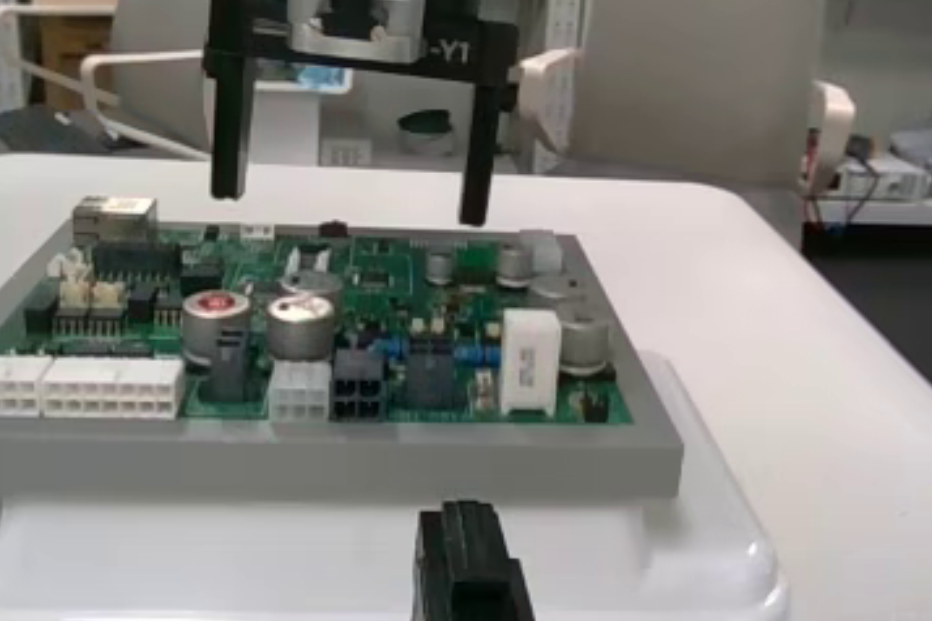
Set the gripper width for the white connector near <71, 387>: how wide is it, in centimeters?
1.4

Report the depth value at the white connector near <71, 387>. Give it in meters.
0.245

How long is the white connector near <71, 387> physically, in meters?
0.034

